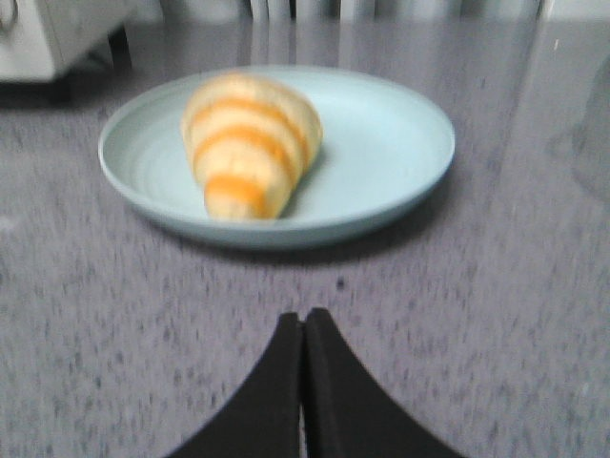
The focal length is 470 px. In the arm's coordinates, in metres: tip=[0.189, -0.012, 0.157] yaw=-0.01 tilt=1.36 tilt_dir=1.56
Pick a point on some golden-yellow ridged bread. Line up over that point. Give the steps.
Golden-yellow ridged bread: pixel (251, 131)
Where the gripper would land: below the image
Offset right in the image ≈ -0.026 m
Offset up in the image ≈ 0.143 m
Image right, in the arm's axes = (cos(yaw), sin(yaw)) = (cos(-0.01), sin(-0.01)) = (1.000, -0.010)
Image up, in the arm's axes = (-sin(yaw), cos(yaw)) = (0.010, 1.000)
Move = offset right × image right + offset up × image up = -0.026 × (1.000, -0.010) + 0.143 × (0.010, 1.000) = (-0.025, 0.143) m
Target = tip + move = (0.189, -0.012) + (-0.025, 0.143) = (0.164, 0.131) m
Length of the move = √((-0.025)² + 0.143²) = 0.145 m
Lined up to begin with (within 0.02 m)? 0.145 ≥ 0.02, so no
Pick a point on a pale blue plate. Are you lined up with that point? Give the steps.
Pale blue plate: pixel (388, 143)
Where the gripper would land: below the image
Offset right in the image ≈ 0.055 m
Offset up in the image ≈ 0.205 m
Image right, in the arm's axes = (cos(yaw), sin(yaw)) = (cos(-0.01), sin(-0.01)) = (1.000, -0.010)
Image up, in the arm's axes = (-sin(yaw), cos(yaw)) = (0.010, 1.000)
Move = offset right × image right + offset up × image up = 0.055 × (1.000, -0.010) + 0.205 × (0.010, 1.000) = (0.057, 0.204) m
Target = tip + move = (0.189, -0.012) + (0.057, 0.204) = (0.246, 0.192) m
Length of the move = √(0.057² + 0.204²) = 0.212 m
Lined up (within 0.02 m)? 0.212 ≥ 0.02, so no
